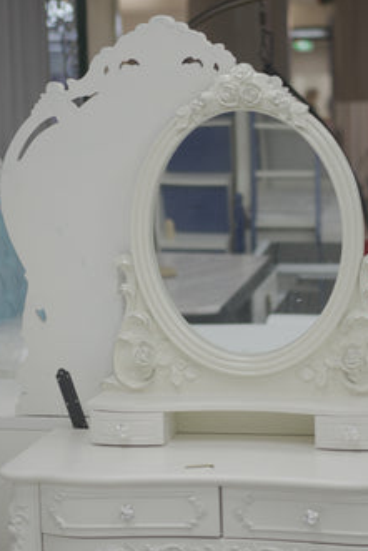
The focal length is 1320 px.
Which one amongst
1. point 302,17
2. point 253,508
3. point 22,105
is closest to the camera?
point 253,508

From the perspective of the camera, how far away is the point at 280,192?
9.65ft

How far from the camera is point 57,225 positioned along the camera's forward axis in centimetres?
299

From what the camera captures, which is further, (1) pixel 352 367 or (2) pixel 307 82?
(2) pixel 307 82

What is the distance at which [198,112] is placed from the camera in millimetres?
2818

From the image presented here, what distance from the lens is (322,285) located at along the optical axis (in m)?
2.78

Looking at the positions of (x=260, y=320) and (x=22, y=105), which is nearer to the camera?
(x=260, y=320)

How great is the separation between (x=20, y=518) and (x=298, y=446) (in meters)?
0.60

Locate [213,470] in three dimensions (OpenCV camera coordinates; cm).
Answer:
(6, 39, 262)

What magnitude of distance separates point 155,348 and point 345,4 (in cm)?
1113

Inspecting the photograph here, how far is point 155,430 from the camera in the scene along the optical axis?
2.81 meters

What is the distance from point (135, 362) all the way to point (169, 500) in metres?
0.36

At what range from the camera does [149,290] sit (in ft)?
9.40

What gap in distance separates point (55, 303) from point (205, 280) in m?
0.37

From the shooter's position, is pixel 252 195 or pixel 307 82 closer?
pixel 252 195

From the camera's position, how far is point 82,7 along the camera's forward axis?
6212 mm

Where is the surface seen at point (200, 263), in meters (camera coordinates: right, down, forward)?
(0.04, -0.03, 2.92)

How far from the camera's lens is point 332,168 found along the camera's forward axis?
9.00ft

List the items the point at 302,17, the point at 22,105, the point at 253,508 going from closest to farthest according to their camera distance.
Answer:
1. the point at 253,508
2. the point at 22,105
3. the point at 302,17

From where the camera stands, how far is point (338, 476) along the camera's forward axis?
2542mm

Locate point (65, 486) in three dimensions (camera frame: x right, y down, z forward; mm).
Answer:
(-238, 425, 2638)

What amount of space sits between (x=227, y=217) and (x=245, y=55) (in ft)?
7.05

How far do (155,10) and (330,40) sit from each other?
29.1 ft
